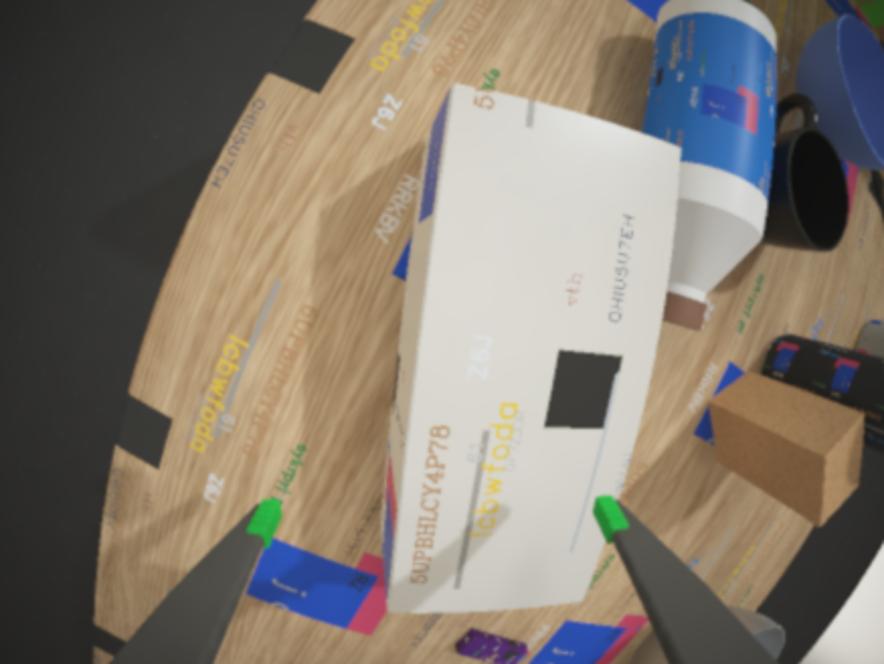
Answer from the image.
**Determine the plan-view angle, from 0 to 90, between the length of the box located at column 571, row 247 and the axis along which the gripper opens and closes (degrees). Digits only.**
82

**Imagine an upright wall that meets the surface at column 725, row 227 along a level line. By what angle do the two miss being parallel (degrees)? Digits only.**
55

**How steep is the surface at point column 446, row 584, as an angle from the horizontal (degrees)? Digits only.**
0

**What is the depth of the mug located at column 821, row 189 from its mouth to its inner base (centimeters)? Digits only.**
5.0

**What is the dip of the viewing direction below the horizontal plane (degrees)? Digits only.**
77

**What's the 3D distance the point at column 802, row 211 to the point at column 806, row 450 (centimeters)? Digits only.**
15.6

